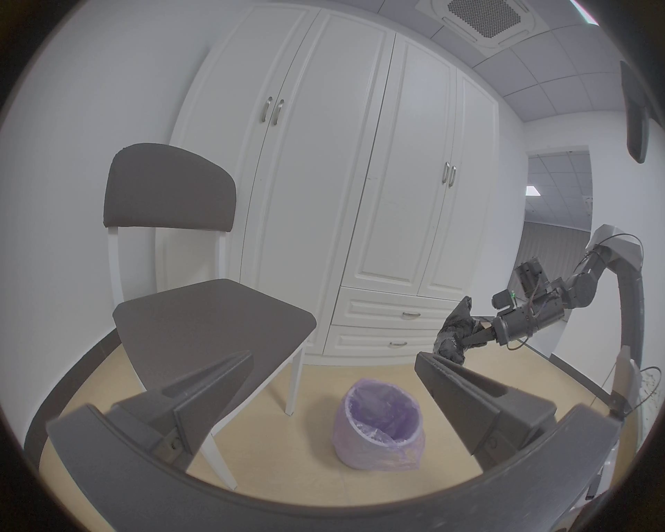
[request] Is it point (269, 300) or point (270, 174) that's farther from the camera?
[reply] point (270, 174)
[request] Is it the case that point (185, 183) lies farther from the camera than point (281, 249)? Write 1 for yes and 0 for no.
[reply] 0
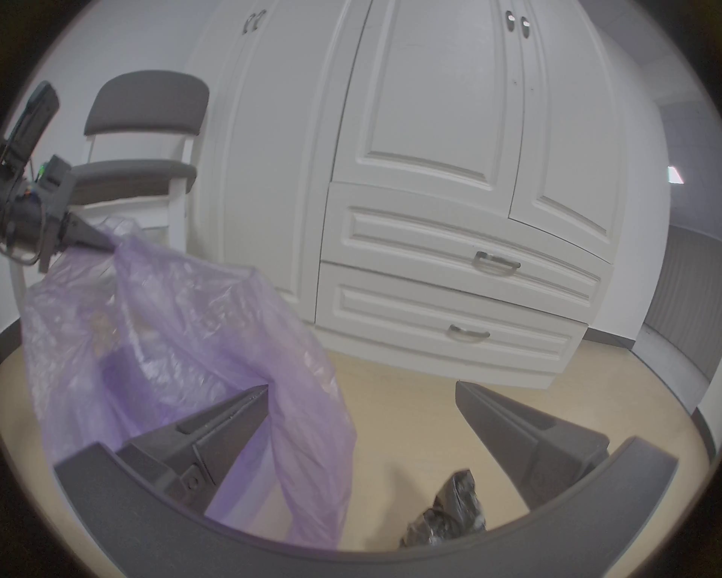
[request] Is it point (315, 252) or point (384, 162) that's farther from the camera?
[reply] point (315, 252)
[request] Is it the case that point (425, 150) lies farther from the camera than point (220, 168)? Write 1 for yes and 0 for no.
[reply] 0
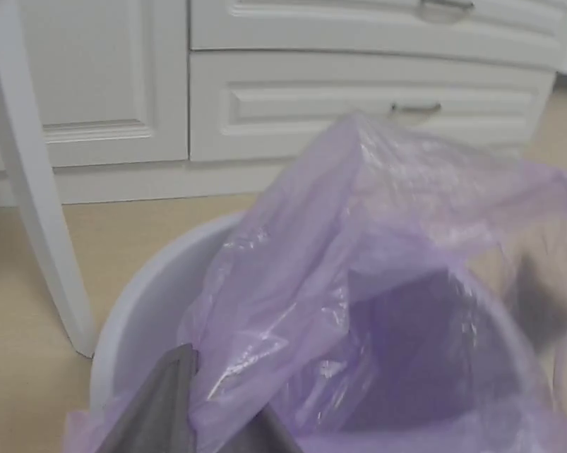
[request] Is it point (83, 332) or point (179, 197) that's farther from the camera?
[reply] point (179, 197)
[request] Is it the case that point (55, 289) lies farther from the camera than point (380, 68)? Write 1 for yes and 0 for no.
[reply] 0
